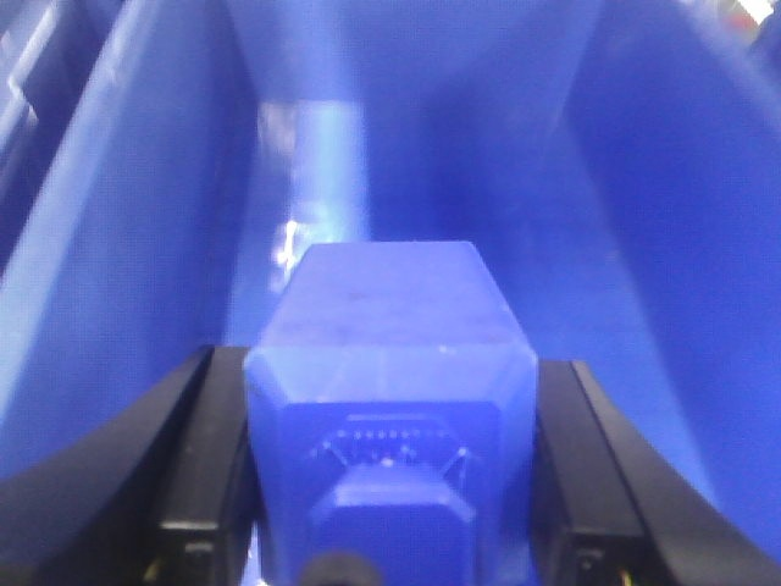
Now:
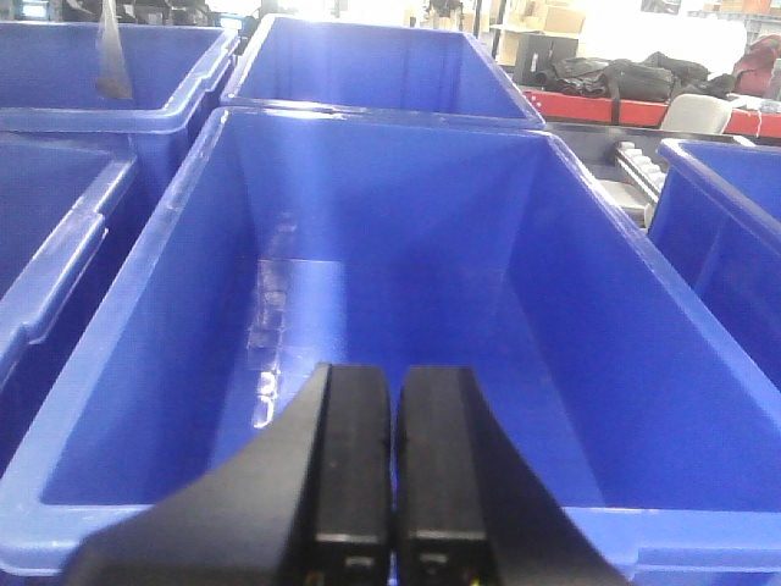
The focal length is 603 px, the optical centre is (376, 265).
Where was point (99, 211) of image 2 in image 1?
[15, 84]
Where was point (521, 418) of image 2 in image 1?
[583, 309]
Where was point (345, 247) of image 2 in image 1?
[363, 86]
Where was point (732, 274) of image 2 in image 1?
out of view
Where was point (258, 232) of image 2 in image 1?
[252, 72]
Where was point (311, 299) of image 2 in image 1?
[324, 159]
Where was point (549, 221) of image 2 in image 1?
[633, 47]
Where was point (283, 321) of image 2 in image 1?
[292, 191]
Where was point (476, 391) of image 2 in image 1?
on the gripper
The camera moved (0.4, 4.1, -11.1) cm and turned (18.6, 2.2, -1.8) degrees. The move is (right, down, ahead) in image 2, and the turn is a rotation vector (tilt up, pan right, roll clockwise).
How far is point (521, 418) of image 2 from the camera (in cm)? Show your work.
In image 1: (583, 309)
Lens distortion: small
With the camera's turn undone = (583, 309) rotated by (-18.6, -2.2, 1.8) degrees = (568, 523)
Parallax in y = 523 − 418 = 105 px
Pixels from centre = 523 − 265 = 258 px
Depth = (focal length × move down − pixels from centre × move ahead) ÷ parallax = (603 × 4.1 − 258 × (-11.1)) ÷ 105 = (2472.3 − (-2863.8)) ÷ 105 = 5336.1 ÷ 105 = 50.8 cm
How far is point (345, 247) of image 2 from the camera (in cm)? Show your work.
In image 1: (363, 86)
Lens distortion: small
With the camera's turn undone = (363, 86) rotated by (-18.6, -2.2, 1.8) degrees = (343, 286)
Parallax in y = 286 − 247 = 39 px
Pixels from centre = 286 − 265 = 21 px
Depth = (focal length × move down − pixels from centre × move ahead) ÷ parallax = (603 × 4.1 − 21 × (-11.1)) ÷ 39 = (2472.3 − (-233.1)) ÷ 39 = 2705.4 ÷ 39 = 69.4 cm
